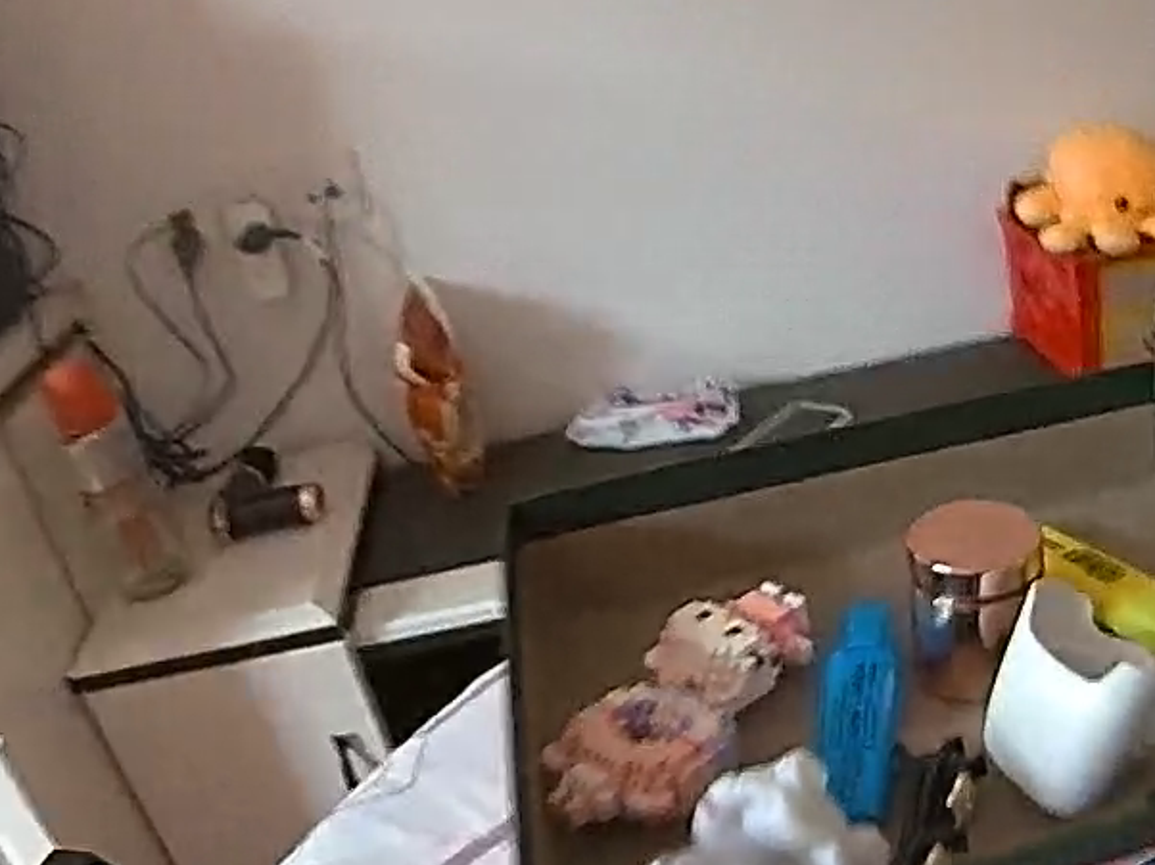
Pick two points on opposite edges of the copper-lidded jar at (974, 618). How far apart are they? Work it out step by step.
True size ~ 6.6 cm
Endpoints: (974, 499), (974, 701)
Apparent size = 701 - 499 = 202 px
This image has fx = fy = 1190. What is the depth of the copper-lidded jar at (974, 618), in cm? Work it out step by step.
Distance = focal length * true size / apparent size = 1190 * 6.6 / 202 = 38.9 cm
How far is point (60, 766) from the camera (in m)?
1.028
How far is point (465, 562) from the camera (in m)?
1.178
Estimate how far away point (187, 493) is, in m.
1.318
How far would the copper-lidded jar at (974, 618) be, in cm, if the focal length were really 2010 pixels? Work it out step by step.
Distance = focal length * true size / apparent size = 2010 * 6.6 / 202 = 65.7 cm
